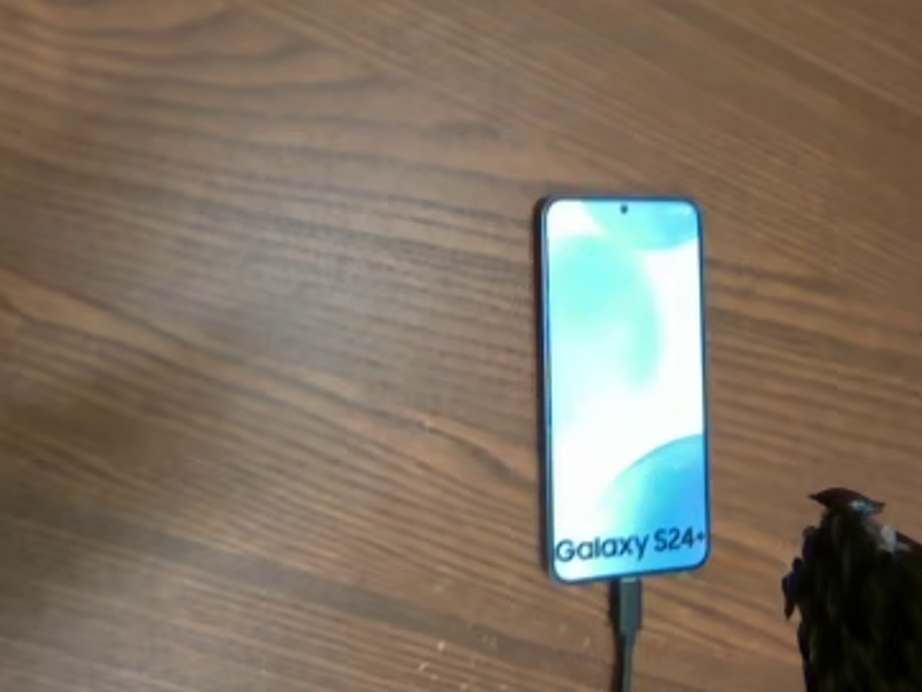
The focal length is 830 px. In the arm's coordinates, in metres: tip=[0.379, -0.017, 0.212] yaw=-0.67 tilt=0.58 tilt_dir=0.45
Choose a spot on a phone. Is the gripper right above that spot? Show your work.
Phone: pixel (621, 256)
Where the gripper would land: (181, 392)
Offset right in the picture ≈ 0.179 m
Offset up in the picture ≈ 0.055 m
Picture right, in the arm's axes = (cos(yaw), sin(yaw)) = (cos(-0.67), sin(-0.67)) = (0.784, -0.621)
Picture up, in the arm's axes = (-sin(yaw), cos(yaw)) = (0.621, 0.784)
Move = offset right · picture right + offset up · picture up = 0.179 · (0.784, -0.621) + 0.055 · (0.621, 0.784) = (0.174, -0.068) m
Goal = tip + move = (0.379, -0.017) + (0.174, -0.068) = (0.553, -0.085) m
Length of the move = √(0.174² + (-0.068)²) = 0.187 m
Lined up (within 0.02 m)? 0.187 ≥ 0.02, so no
